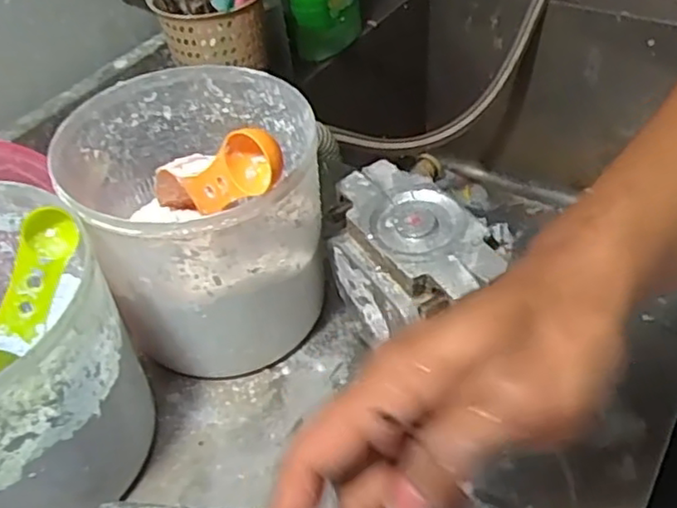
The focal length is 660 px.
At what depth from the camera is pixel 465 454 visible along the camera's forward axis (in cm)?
22.3

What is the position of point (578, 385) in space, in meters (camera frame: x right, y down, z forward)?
(0.080, 0.044, 0.220)

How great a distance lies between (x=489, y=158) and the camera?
40.36 inches

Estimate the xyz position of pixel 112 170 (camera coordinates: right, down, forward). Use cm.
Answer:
(-15.8, -5.8, 46.2)

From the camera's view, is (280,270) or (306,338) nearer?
(280,270)

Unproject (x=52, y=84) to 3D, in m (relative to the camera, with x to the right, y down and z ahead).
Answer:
(-0.240, -0.143, 0.556)

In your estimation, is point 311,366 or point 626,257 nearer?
point 626,257

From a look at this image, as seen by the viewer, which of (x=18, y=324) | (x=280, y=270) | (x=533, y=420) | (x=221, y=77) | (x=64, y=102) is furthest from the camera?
(x=64, y=102)

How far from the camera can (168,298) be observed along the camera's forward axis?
0.394 meters

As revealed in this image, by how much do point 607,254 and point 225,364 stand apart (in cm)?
27.9

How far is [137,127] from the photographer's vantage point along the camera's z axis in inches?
18.33

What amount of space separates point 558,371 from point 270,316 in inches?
9.50

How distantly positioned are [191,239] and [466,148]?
2.474 feet

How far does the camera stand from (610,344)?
23.3 centimetres

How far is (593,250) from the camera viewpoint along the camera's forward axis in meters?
0.253

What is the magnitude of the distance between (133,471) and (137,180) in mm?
206

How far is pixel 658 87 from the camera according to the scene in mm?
825

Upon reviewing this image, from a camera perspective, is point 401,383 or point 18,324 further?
point 18,324

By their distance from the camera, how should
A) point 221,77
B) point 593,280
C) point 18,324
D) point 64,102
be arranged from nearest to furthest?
point 593,280
point 18,324
point 221,77
point 64,102

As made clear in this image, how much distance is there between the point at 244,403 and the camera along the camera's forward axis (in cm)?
44.9

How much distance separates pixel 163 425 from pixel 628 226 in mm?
322

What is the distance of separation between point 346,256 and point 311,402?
0.346ft

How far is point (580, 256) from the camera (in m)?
0.252
